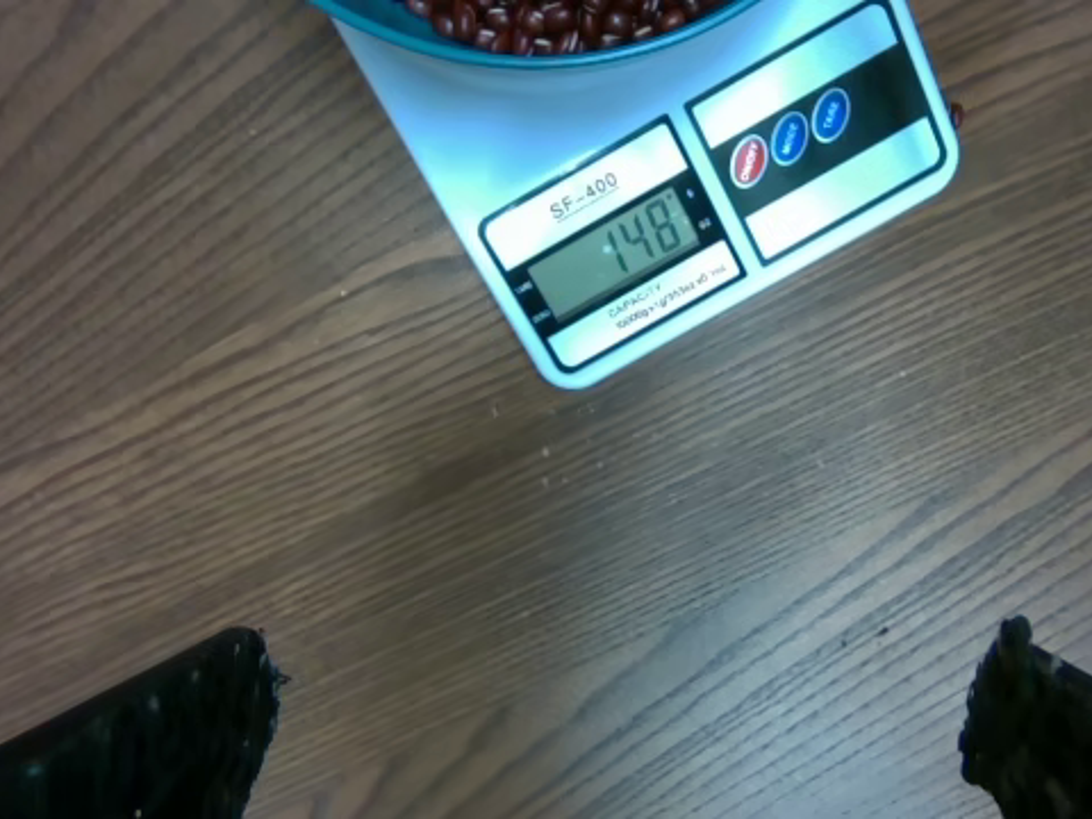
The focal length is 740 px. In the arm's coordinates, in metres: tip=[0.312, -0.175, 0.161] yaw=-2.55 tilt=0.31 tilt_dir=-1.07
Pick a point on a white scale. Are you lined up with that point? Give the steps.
White scale: pixel (829, 217)
Where the gripper would land: (620, 437)
Gap right in the picture ≈ 0.067 m
Gap up in the picture ≈ 0.076 m
Picture right, in the arm's axes = (cos(yaw), sin(yaw)) = (cos(-2.55), sin(-2.55)) = (-0.830, -0.558)
Picture up, in the arm's axes = (-sin(yaw), cos(yaw)) = (0.558, -0.830)
Move = gap right * picture right + gap up * picture up = 0.067 * (-0.830, -0.558) + 0.076 * (0.558, -0.830) = (-0.013, -0.100) m
Goal = tip + move = (0.312, -0.175) + (-0.013, -0.100) = (0.299, -0.275) m
Distance to move = sqrt((-0.013)^2 + (-0.100)^2) = 0.101 m
Lined up (within 0.02 m)? 0.101 >= 0.02, so no
